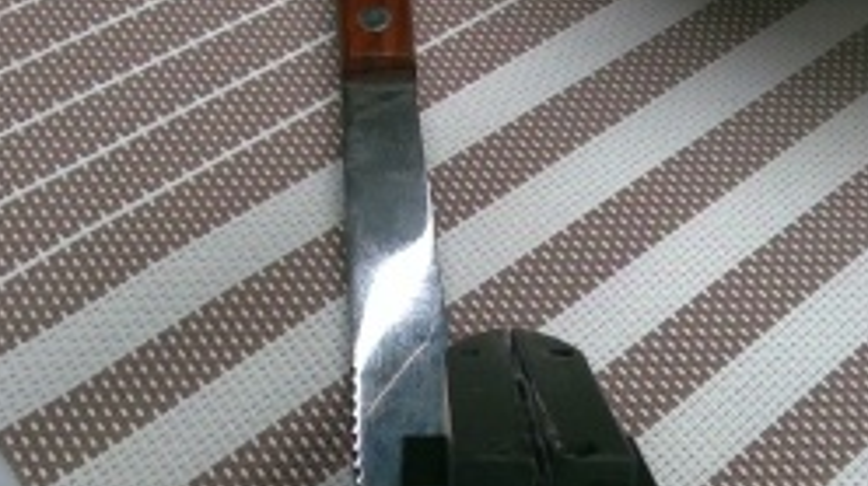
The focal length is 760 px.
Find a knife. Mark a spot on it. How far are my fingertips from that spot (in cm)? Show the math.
Where the fingertips would meet: pixel (506, 396), depth ≈ 11.4 cm
Knife: pixel (386, 243), depth ≈ 12.3 cm
Forward = object depth − fingertip depth = 12.3 − 11.4 = 0.9 cm
Right of the fingertips ≈ -1.8 cm
Down from the fingertips ≈ -2.4 cm
Distance = √(forward² + right² + down²) = √(0.9² + (-1.8)² + (-2.4)²) = 3.1 cm
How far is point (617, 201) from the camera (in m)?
0.132
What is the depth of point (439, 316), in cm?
10.9
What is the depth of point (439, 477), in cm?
8.5
